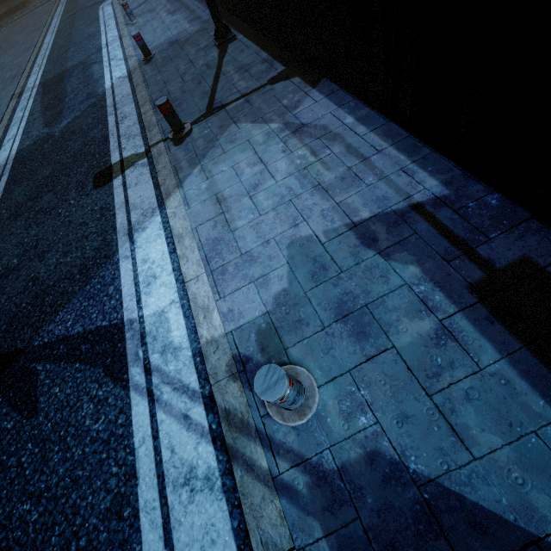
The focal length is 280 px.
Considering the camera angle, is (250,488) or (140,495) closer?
(250,488)

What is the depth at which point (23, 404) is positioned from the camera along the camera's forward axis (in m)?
3.06

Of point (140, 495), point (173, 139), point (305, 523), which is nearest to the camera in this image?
point (305, 523)

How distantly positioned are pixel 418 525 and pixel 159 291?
3103 millimetres

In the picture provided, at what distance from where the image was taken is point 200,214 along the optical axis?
3.81m

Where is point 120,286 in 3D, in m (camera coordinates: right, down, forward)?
(-2.01, 0.14, 3.56)

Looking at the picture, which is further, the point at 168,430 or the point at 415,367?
the point at 168,430

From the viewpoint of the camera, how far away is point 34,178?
607 centimetres

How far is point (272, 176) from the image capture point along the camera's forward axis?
377 cm

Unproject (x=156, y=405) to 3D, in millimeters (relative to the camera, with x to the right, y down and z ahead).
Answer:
(-1125, 1223, 2600)

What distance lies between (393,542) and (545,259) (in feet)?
7.82

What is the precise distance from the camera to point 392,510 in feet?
5.82

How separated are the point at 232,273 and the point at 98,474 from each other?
2.20 metres

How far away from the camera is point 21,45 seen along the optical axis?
1616cm

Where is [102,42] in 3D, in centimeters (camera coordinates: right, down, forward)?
(-671, -905, 1070)

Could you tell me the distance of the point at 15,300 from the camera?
404 cm

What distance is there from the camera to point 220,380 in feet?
8.33

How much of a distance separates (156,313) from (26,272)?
286 cm

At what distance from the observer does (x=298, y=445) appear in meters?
2.10

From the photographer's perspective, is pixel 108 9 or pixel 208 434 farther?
pixel 108 9

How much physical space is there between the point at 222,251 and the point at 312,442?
2193 mm

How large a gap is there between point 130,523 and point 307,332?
206 centimetres

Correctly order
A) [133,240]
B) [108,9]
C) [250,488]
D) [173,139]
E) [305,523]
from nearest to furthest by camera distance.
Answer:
[305,523] < [250,488] < [133,240] < [173,139] < [108,9]
